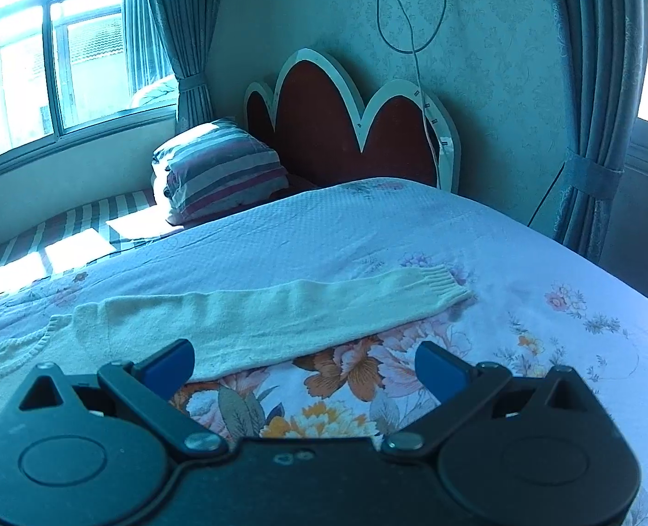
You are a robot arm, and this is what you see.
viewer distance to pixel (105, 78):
150.8 cm
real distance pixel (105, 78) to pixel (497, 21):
199.2 cm
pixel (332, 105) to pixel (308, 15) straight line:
52.4 cm
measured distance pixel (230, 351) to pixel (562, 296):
41.0 cm
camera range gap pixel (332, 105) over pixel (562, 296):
87.8 cm
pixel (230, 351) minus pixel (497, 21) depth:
-33.2 cm
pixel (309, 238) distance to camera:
51.6 cm
